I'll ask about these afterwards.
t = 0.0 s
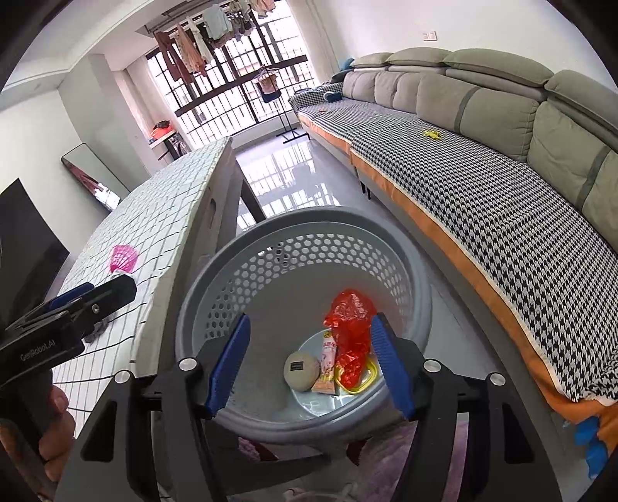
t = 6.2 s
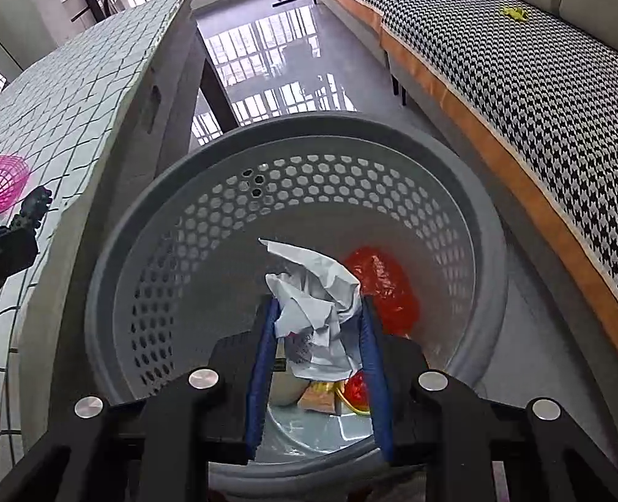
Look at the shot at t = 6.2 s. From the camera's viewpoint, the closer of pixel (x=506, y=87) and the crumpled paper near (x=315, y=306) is the crumpled paper near (x=315, y=306).
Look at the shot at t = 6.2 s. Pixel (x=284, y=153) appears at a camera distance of 300 millimeters.
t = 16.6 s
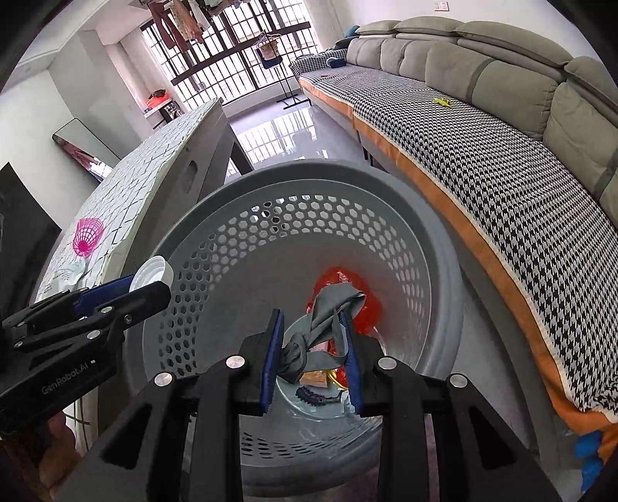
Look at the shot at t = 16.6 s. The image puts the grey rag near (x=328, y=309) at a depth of 122 millimeters.
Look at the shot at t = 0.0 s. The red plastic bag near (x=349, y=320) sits 321 millimeters from the camera.
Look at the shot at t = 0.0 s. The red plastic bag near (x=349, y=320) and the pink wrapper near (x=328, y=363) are 116 millimeters apart.
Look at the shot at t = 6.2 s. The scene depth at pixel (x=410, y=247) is 304 millimeters.
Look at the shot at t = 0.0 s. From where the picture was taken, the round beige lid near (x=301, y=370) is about 375 millimeters away.
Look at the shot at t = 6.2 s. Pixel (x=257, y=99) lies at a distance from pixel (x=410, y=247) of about 1644 millimeters.
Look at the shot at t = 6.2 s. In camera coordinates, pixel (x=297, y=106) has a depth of 1608 millimeters.
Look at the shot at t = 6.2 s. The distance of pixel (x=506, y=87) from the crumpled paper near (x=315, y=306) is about 734 millimeters.
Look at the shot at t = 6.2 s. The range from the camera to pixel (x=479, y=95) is 679 millimeters.
